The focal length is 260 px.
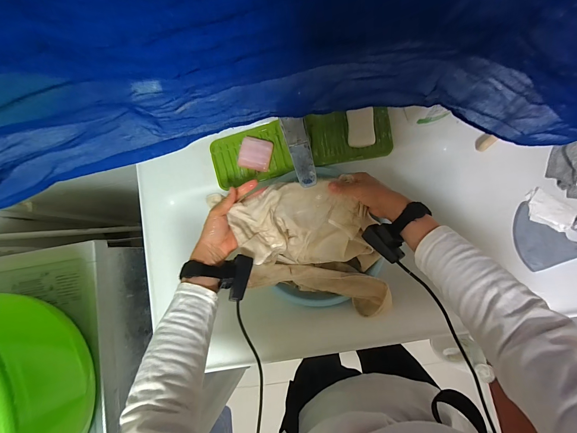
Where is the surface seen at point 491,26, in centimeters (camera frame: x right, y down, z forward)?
(14.5, -13.5, 18.9)

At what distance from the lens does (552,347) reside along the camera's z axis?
239 mm

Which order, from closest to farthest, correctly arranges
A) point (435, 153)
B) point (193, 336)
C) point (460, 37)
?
point (460, 37) < point (193, 336) < point (435, 153)

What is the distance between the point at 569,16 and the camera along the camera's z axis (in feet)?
0.535

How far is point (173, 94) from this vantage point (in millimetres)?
196

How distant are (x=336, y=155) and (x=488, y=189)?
303 millimetres

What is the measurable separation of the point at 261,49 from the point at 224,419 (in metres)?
1.516

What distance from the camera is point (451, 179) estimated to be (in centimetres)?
54.9

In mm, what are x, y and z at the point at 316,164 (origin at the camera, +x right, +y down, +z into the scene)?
(58, -109, 552)

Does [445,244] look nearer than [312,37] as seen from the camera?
No

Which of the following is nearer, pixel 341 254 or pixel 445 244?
pixel 445 244

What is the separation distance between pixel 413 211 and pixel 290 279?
272 mm

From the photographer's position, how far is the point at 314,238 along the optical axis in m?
0.539

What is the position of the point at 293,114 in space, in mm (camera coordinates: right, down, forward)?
(5, -103, 269)

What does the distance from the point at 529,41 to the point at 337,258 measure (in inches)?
16.56

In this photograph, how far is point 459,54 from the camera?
21.7cm

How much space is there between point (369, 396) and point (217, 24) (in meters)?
0.555

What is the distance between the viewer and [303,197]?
472 millimetres

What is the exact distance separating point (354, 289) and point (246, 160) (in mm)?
342

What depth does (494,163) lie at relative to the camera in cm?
51.5

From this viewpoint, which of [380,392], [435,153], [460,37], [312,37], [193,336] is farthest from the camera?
[435,153]

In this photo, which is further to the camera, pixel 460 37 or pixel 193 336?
pixel 193 336

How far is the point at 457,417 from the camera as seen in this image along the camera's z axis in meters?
0.402
